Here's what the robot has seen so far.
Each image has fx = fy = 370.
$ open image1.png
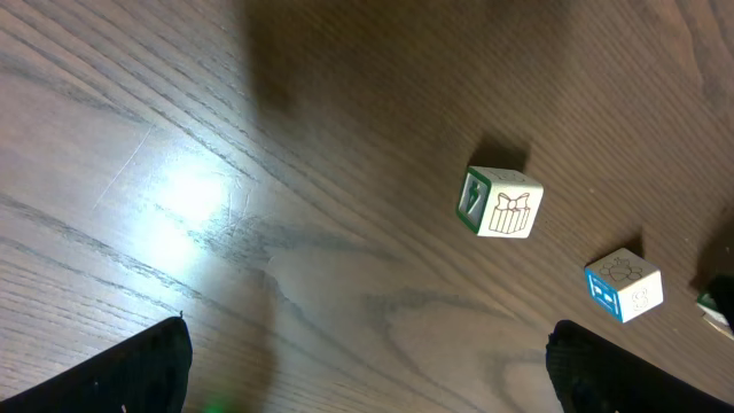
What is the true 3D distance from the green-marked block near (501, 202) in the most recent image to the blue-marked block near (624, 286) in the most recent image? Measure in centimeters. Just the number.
11.6

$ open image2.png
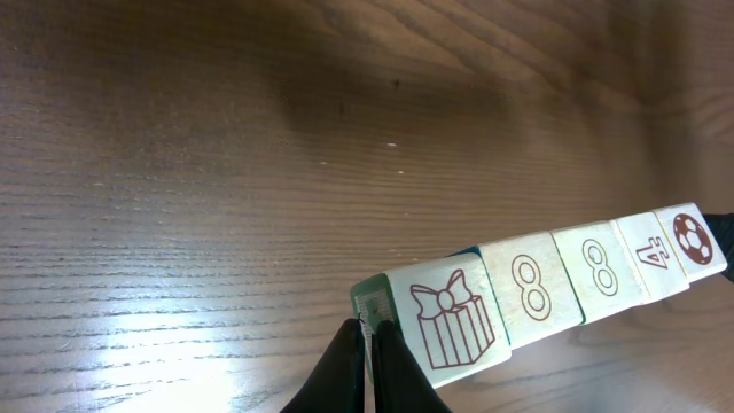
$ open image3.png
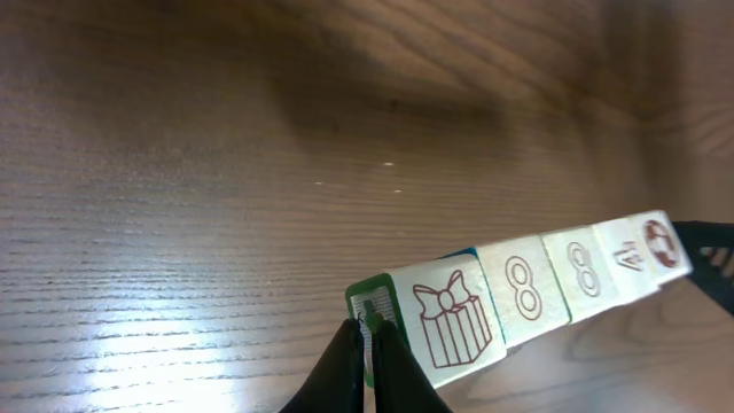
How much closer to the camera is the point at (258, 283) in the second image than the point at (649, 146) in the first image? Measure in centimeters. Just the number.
3.3

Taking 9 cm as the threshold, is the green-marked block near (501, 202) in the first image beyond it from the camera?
yes

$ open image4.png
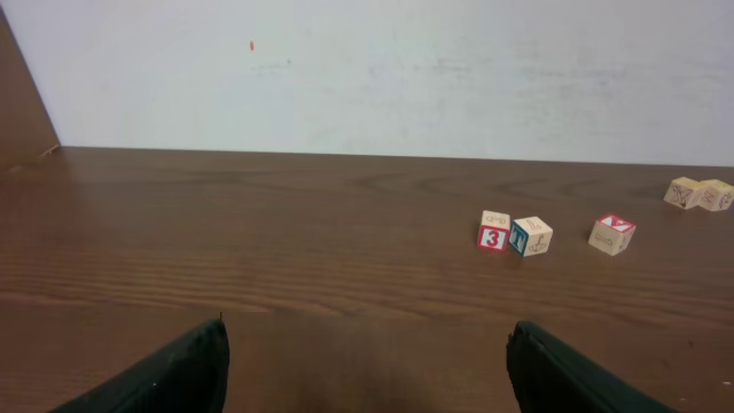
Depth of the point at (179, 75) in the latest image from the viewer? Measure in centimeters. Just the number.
55.5

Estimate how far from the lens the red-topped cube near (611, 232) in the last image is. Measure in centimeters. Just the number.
38.9

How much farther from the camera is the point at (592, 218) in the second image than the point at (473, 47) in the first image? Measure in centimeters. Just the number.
15.4

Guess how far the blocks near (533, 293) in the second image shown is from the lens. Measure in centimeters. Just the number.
11.6

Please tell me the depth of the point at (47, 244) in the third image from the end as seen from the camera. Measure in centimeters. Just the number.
14.8

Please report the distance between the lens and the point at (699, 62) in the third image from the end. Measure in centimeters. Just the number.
38.8

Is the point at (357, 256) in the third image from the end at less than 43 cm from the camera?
yes

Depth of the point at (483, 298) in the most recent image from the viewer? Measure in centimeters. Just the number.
34.1

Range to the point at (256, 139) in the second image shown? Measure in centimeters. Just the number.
18.1

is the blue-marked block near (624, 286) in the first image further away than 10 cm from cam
yes

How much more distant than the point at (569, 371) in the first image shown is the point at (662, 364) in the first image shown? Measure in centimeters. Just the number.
23.2

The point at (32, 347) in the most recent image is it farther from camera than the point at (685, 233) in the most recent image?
no

